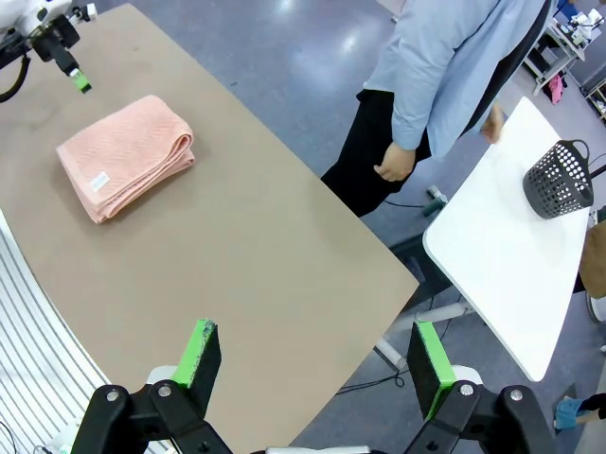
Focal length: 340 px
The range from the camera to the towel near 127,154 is 0.6 meters.
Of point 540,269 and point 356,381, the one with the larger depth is point 356,381.
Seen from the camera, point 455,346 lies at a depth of 1.7 meters.
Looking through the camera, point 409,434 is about 1.5 meters away.
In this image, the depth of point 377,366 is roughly 1.6 meters.
